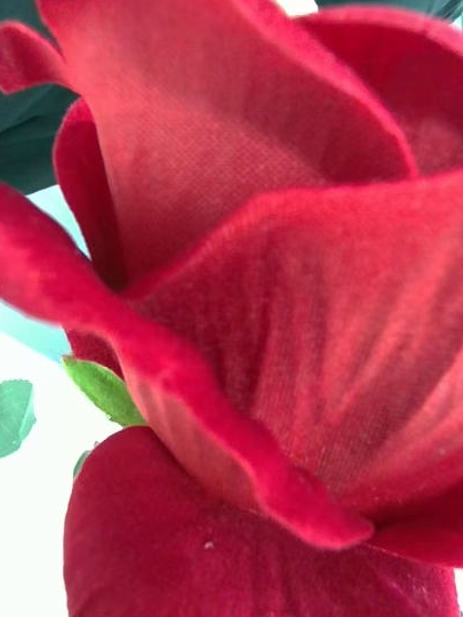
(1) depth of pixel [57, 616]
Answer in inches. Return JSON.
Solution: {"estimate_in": 18.6}
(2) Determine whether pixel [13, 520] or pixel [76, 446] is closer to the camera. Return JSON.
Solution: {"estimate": "pixel [13, 520]"}
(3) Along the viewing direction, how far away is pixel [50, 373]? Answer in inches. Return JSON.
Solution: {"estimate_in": 23.0}
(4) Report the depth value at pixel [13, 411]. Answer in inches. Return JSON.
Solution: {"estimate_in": 18.9}
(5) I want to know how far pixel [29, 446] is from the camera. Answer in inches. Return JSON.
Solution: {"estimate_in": 20.2}
